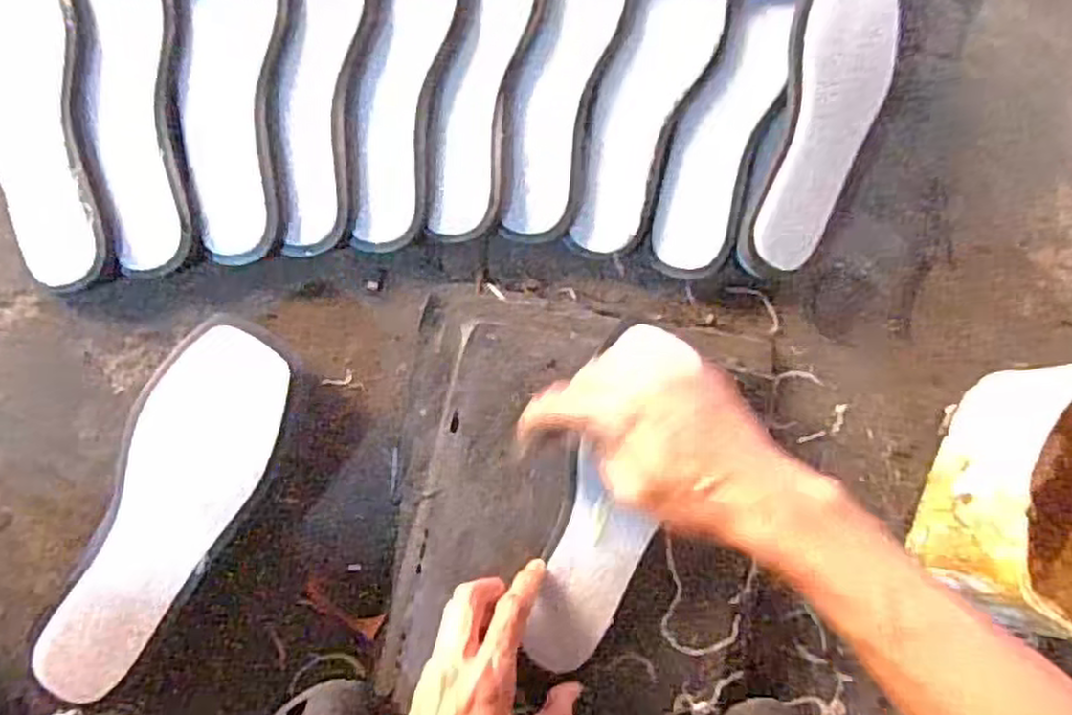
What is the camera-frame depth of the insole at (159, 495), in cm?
46.5
